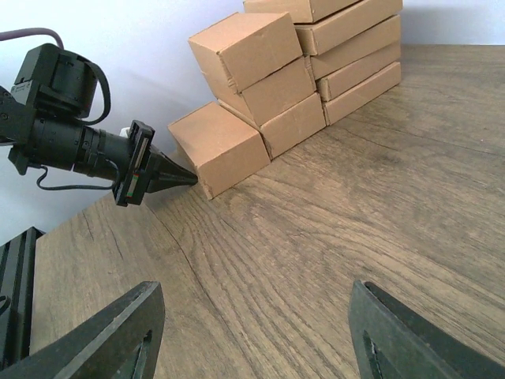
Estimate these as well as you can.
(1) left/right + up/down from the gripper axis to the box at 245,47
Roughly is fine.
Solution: left 1 centimetre and up 7 centimetres
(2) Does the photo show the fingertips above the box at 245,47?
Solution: no
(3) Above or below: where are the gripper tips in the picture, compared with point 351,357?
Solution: above
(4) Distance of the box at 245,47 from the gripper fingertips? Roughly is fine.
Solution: 31 centimetres
